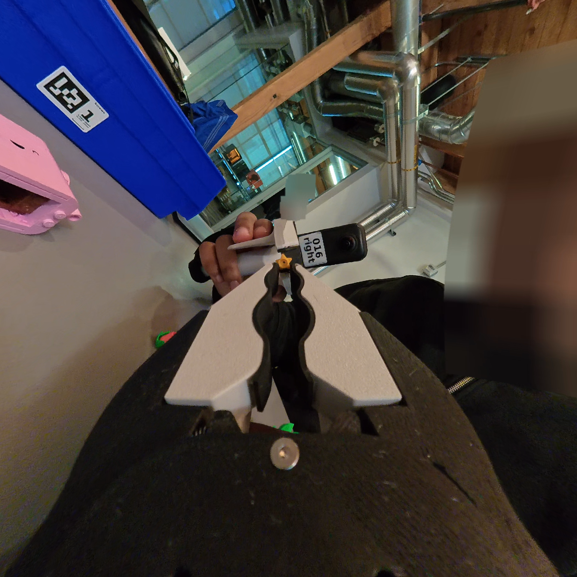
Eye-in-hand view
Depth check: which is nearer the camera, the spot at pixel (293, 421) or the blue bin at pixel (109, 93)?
The closer one is the blue bin at pixel (109, 93).
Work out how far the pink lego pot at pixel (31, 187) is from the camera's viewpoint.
The depth is 0.114 m.
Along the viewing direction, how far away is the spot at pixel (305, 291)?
Roughly 0.108 m from the viewpoint.
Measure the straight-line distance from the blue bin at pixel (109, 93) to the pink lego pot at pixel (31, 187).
Approximately 0.172 m.
